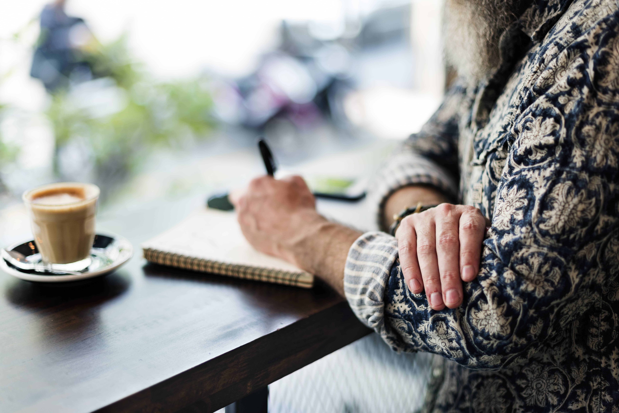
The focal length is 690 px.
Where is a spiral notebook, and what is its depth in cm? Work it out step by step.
Position in the image: (220, 251)
Endpoints: (148, 240), (312, 276)
Apparent size = √((312 - 148)² + (276 - 240)²) = 168 px
Physical size ≈ 17.4 cm
Depth = focal length · physical size / apparent size = 690 · 17.4 / 168 = 71.5 cm
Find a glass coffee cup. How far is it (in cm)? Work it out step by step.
Position in the image: (63, 223)
Endpoints: (59, 182), (68, 270)
Apparent size = √((68 - 59)² + (270 - 182)²) = 88 px
Physical size ≈ 8.7 cm
Depth = focal length · physical size / apparent size = 690 · 8.7 / 88 = 68.2 cm
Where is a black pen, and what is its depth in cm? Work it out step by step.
Position in the image: (267, 157)
Endpoints: (260, 138), (273, 174)
Apparent size = √((273 - 260)² + (174 - 138)²) = 38 px
Physical size ≈ 4.3 cm
Depth = focal length · physical size / apparent size = 690 · 4.3 / 38 = 78.1 cm
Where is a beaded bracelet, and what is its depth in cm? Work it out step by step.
Position in the image: (405, 214)
Endpoints: (389, 227), (435, 205)
Apparent size = √((435 - 389)² + (227 - 205)²) = 51 px
Physical size ≈ 5.3 cm
Depth = focal length · physical size / apparent size = 690 · 5.3 / 51 = 71.7 cm
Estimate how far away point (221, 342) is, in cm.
57.9
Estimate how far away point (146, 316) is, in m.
0.618
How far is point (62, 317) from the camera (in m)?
0.613
